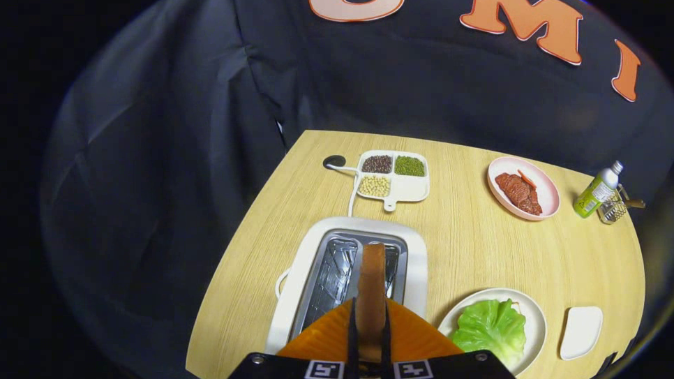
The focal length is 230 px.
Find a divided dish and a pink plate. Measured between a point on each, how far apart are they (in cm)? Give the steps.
Divided dish: pixel (409, 188), depth ≈ 44.6 cm
Pink plate: pixel (545, 188), depth ≈ 46.1 cm
Gap in the image plane ≈ 37.5 cm
Depth gap = 46.1 - 44.6 = 1.5 cm
Distance = √(gap in the image plane² + depth gap²) = √(37.5² + 1.5²) = 37.5 cm
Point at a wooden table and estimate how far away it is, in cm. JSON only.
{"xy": [476, 248], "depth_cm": 37.2}
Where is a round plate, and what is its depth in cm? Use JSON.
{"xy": [532, 321], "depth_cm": 25.2}
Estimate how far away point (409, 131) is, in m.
0.700
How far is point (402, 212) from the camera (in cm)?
42.7
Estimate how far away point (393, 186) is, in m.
0.446
